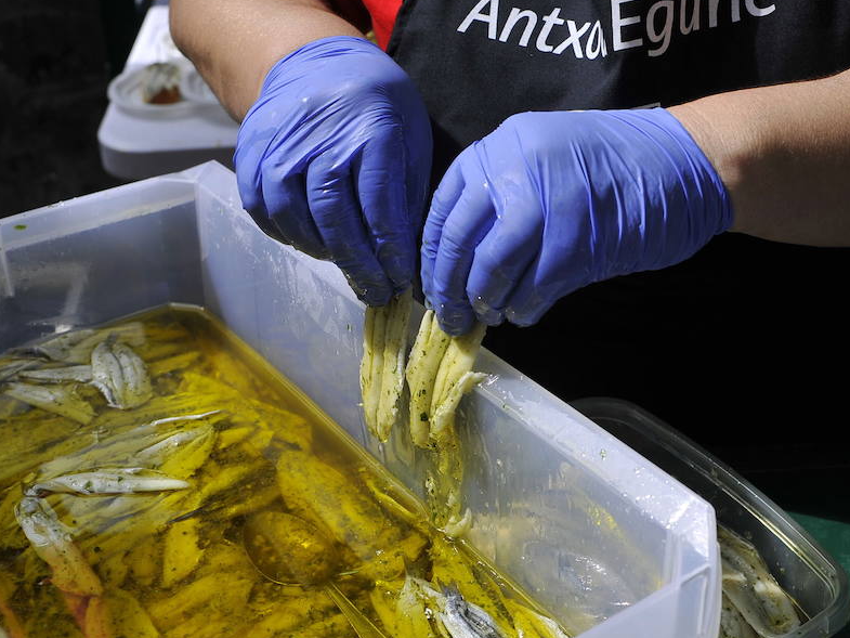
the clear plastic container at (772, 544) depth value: 692 mm
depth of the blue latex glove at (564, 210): 626 mm
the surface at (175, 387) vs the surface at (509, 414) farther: the surface at (175, 387)
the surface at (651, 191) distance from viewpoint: 634 mm
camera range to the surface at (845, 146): 651 mm
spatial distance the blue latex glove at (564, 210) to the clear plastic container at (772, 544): 210 mm
